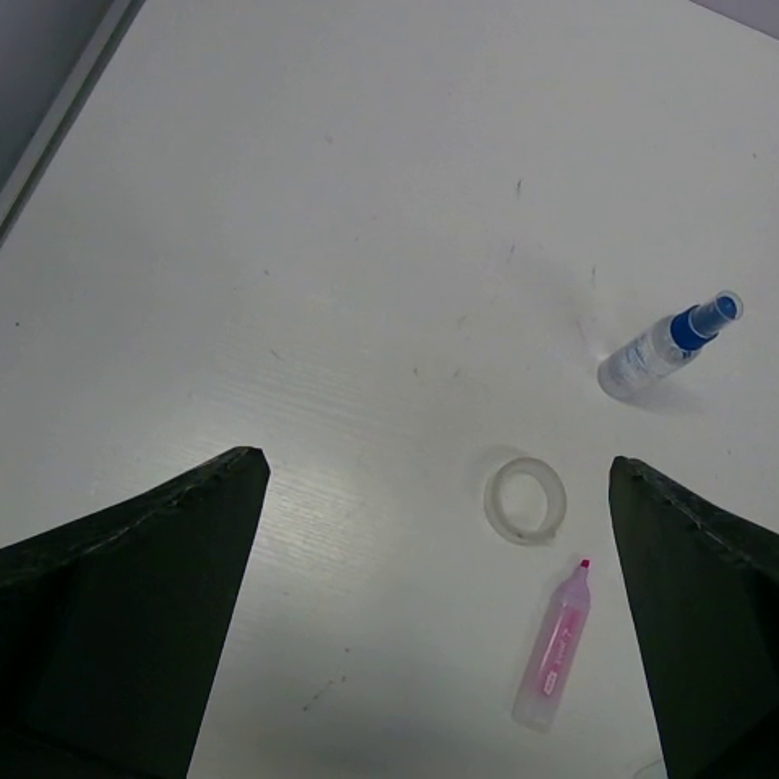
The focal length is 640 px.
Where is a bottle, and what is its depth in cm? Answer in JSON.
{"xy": [550, 658], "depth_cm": 38.4}
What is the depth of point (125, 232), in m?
0.401
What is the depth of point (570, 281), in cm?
46.6
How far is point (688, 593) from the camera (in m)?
0.097
